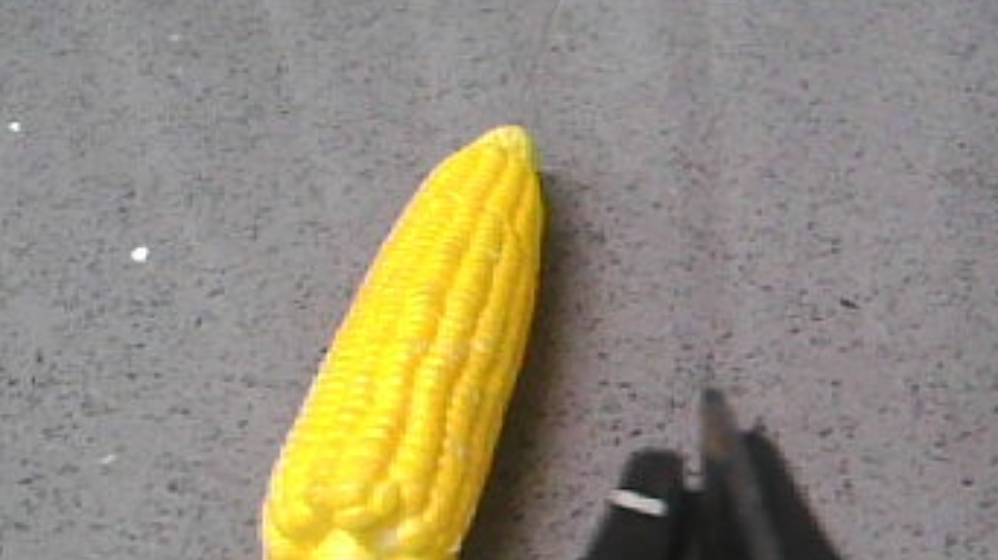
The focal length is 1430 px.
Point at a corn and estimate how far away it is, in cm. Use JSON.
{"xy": [418, 377], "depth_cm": 34.5}
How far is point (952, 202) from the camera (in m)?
0.461
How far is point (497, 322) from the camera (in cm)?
37.5
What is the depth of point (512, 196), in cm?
41.8
